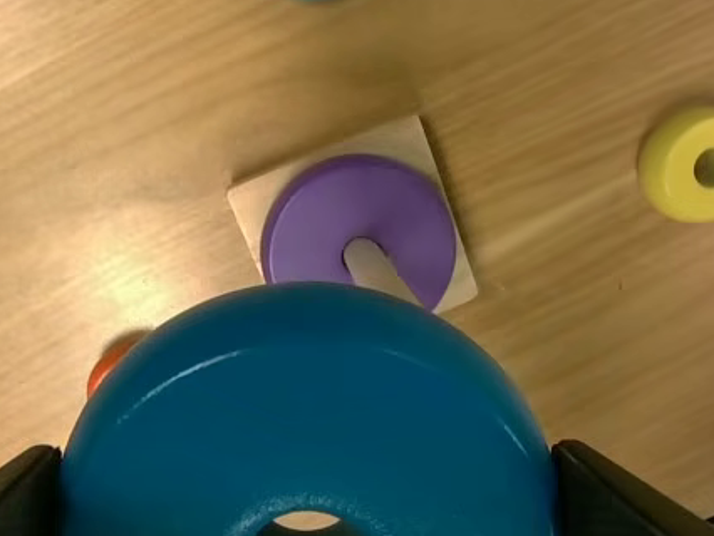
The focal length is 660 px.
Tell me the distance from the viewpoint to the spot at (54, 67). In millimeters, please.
257 millimeters.
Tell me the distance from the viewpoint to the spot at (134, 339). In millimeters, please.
294 millimeters.
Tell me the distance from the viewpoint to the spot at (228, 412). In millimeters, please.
77 millimeters.
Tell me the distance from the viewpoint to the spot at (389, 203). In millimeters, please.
255 millimeters.
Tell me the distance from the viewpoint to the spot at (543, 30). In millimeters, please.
282 millimeters.
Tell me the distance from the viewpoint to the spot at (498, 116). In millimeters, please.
289 millimeters.
